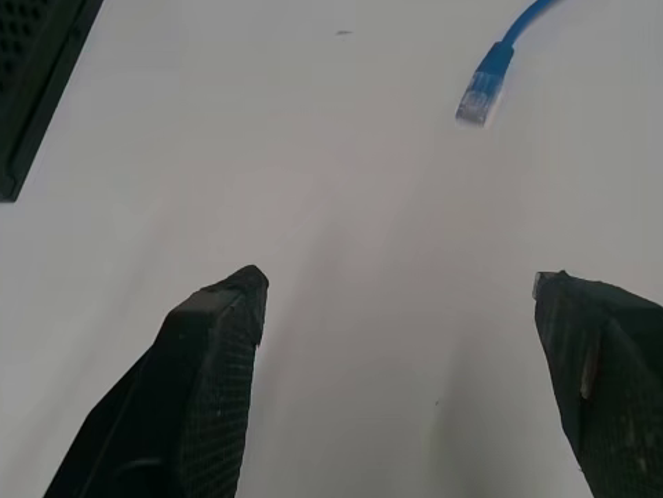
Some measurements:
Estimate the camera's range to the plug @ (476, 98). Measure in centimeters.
Around 20.6 cm
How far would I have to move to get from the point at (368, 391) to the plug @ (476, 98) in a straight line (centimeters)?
Around 11.9 cm
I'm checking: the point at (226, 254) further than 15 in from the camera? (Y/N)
N
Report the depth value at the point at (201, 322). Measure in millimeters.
Around 77 mm
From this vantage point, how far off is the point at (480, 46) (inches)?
Around 8.8 in
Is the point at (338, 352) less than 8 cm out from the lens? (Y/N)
N
